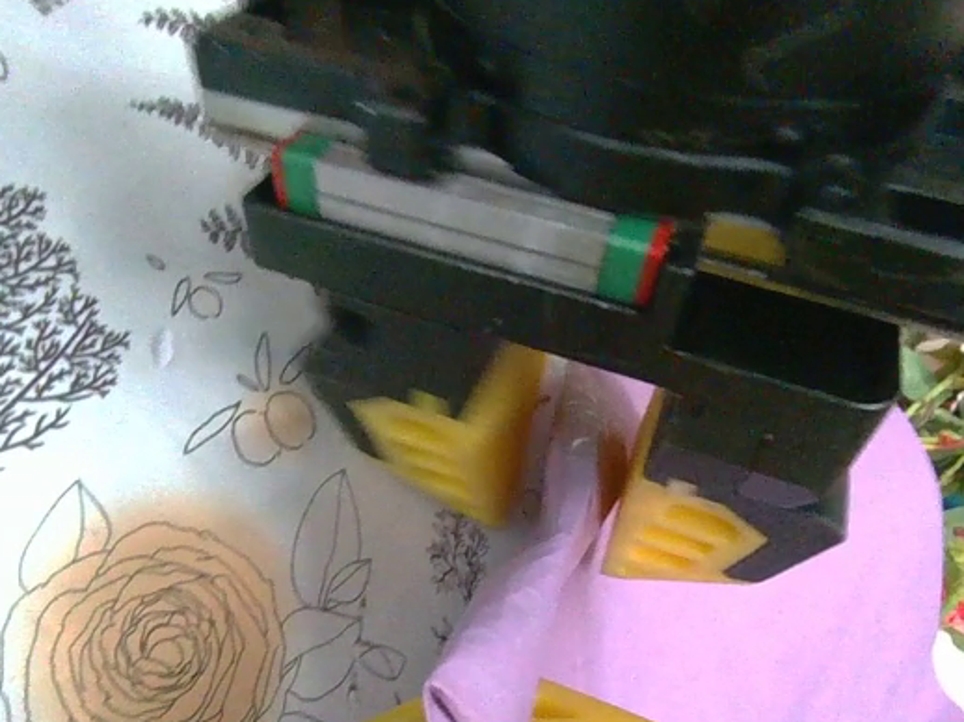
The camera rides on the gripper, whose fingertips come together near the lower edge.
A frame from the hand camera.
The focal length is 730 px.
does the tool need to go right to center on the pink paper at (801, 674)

yep

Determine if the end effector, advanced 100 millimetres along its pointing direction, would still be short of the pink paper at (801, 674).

nope

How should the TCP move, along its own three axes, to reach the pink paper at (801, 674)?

89 millimetres to the right, 76 millimetres down, 87 millimetres forward

